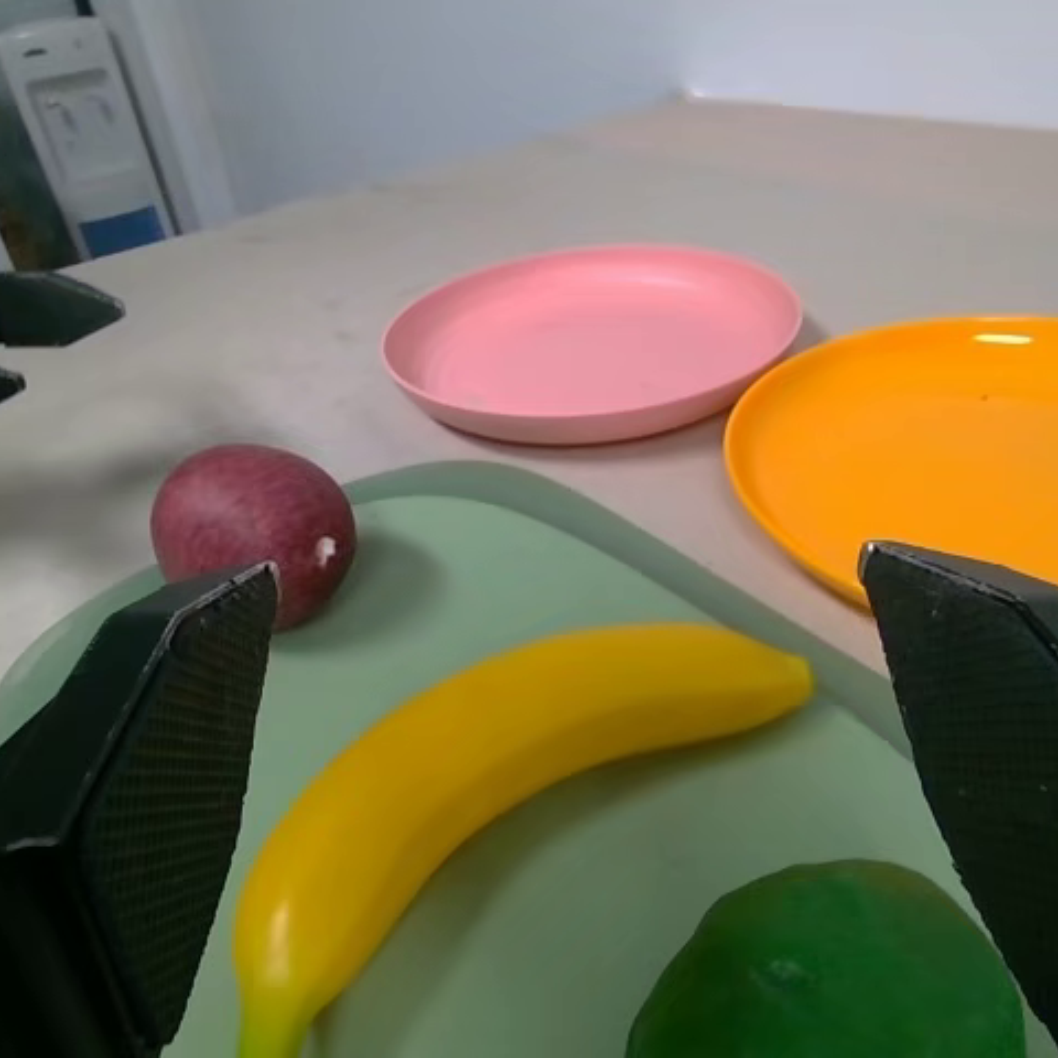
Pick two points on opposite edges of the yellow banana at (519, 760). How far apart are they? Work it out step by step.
Actual size ≈ 13.5 cm
Edge pixels: (235, 959), (710, 628)
Size in pixels = √((710 − 235)² + (959 − 628)²) = 579 px
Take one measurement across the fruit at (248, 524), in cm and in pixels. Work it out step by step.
Actual size ≈ 6.4 cm
Edge pixels: (162, 485), (346, 569)
Size in pixels = √((346 − 162)² + (569 − 485)²) = 202 px
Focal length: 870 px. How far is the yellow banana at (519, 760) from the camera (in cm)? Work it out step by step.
Distance = focal length × actual size ÷ size in pixels = 870 × 13.5 ÷ 579 = 20.3 cm
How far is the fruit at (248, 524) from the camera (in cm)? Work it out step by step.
Distance = focal length × actual size ÷ size in pixels = 870 × 6.4 ÷ 202 = 27.6 cm
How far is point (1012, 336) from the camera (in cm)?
34.2
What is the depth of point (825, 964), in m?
0.117
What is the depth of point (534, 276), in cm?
50.5
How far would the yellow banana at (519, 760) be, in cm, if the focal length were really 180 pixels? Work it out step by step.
Distance = focal length × actual size ÷ size in pixels = 180 × 13.5 ÷ 579 = 4.2 cm
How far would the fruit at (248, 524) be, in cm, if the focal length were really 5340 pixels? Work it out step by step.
Distance = focal length × actual size ÷ size in pixels = 5340 × 6.4 ÷ 202 = 169.2 cm
